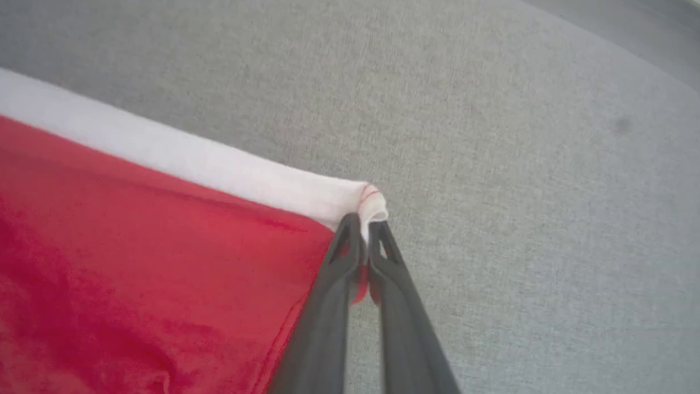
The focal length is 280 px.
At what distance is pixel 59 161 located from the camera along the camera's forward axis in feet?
0.450

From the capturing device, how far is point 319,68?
0.567 ft

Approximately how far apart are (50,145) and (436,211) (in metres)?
0.212

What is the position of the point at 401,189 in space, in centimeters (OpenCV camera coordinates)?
(3.1, -0.4, 16.7)

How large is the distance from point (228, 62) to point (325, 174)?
89mm

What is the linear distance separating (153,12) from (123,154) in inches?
3.59

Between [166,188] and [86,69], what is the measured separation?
85mm

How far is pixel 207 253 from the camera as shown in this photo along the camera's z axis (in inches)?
5.62

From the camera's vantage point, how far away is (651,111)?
0.740 feet

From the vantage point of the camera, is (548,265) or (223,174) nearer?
(223,174)

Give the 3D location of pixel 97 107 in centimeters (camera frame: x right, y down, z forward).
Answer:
(-13.5, -4.8, 14.5)

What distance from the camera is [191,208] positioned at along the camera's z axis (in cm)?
14.4

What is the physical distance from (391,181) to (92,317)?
16.8 centimetres

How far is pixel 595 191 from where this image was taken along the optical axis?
193 mm

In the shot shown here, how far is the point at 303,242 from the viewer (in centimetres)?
14.4

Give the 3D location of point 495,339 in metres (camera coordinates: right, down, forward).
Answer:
(0.087, 0.084, 0.162)

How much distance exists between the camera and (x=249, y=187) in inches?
5.58

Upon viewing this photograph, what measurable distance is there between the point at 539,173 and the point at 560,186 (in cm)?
1.8

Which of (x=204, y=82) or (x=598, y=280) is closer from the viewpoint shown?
(x=204, y=82)

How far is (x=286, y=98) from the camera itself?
0.166m

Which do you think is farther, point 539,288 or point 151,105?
point 539,288
